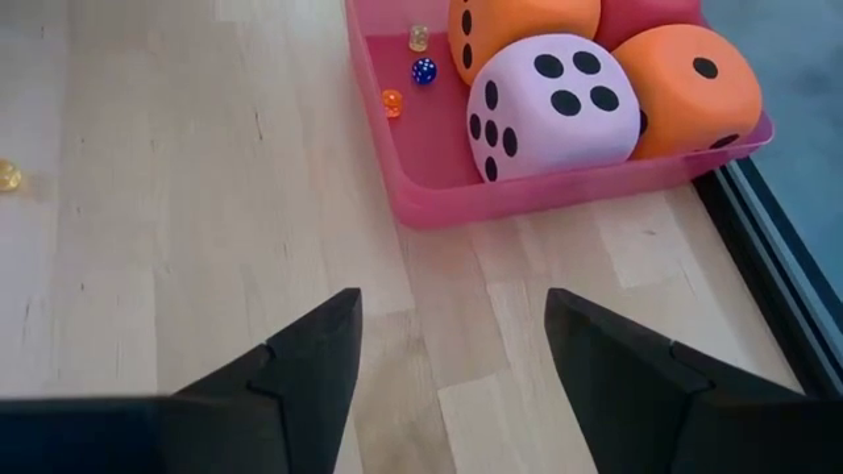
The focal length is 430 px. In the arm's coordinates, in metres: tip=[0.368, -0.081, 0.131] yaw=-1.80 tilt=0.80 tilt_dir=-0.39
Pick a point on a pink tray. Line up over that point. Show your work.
Pink tray: at (440, 195)
Spot straight below the gripper: (395, 376)
Gap right in the picture ≈ 0.017 m
Gap up in the picture ≈ 0.087 m
Picture right, in the arm's axes = (cos(yaw), sin(yaw)) = (cos(-1.80), sin(-1.80)) = (-0.227, -0.974)
Picture up, in the arm's axes = (-sin(yaw), cos(yaw)) = (0.974, -0.227)
Move = gap right × picture right + gap up × picture up = 0.017 × (-0.227, -0.974) + 0.087 × (0.974, -0.227) = (0.081, -0.036) m
Target = tip + move = (0.368, -0.081) + (0.081, -0.036) = (0.449, -0.117) m
Length of the move = √(0.081² + (-0.036)²) = 0.089 m
Lined up already (within 0.02 m)? 0.089 ≥ 0.02, so no
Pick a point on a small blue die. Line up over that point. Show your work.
Small blue die: at (423, 67)
Spot straight below the gripper: (395, 376)
Gap right in the picture ≈ 0.013 m
Gap up in the picture ≈ 0.216 m
Picture right, in the arm's axes = (cos(yaw), sin(yaw)) = (cos(-1.80), sin(-1.80)) = (-0.227, -0.974)
Picture up, in the arm's axes = (-sin(yaw), cos(yaw)) = (0.974, -0.227)
Move = gap right × picture right + gap up × picture up = 0.013 × (-0.227, -0.974) + 0.216 × (0.974, -0.227) = (0.207, -0.062) m
Target = tip + move = (0.368, -0.081) + (0.207, -0.062) = (0.575, -0.143) m
Length of the move = √(0.207² + (-0.062)²) = 0.216 m
Lined up already (within 0.02 m)? 0.216 ≥ 0.02, so no
